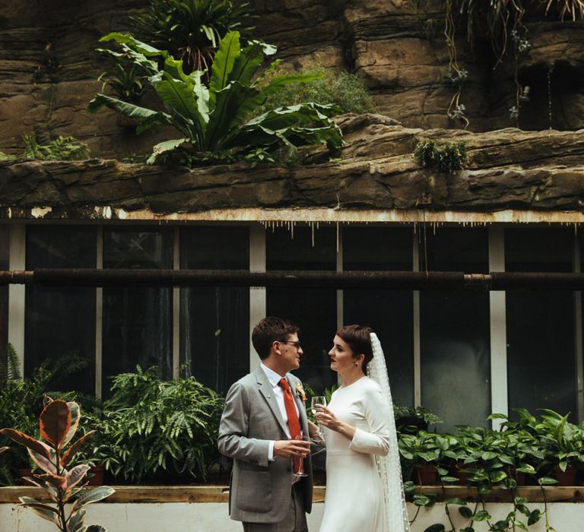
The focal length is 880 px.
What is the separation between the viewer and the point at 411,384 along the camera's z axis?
9.05 meters

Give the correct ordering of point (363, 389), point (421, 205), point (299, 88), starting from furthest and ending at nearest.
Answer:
point (299, 88), point (421, 205), point (363, 389)

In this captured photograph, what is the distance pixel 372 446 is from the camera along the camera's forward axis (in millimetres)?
5254

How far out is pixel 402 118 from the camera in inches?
462

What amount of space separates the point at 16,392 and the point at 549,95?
760 cm

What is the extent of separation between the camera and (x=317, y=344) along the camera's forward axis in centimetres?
908

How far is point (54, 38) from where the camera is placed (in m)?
12.5

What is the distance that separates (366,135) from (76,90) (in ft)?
15.5

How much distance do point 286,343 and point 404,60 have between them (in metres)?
7.31

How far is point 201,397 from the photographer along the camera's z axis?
8.24 m

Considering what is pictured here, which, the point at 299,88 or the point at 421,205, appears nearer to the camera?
the point at 421,205

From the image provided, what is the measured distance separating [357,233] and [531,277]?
6.00 ft

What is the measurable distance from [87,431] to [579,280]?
4.86 m

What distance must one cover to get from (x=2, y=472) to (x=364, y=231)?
4.20m

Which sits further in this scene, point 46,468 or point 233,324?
point 233,324

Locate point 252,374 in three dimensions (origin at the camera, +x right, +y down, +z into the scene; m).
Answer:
(-0.25, 0.69, 5.59)

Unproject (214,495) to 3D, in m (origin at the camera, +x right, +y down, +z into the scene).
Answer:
(-0.68, 2.00, 7.63)

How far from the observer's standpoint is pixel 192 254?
30.1 ft

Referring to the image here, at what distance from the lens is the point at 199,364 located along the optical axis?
29.7 ft

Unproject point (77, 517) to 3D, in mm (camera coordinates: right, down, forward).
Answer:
(-1604, 1889, 6578)

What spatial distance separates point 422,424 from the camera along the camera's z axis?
848cm

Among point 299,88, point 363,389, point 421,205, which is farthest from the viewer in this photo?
point 299,88

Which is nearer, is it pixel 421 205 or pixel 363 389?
pixel 363 389
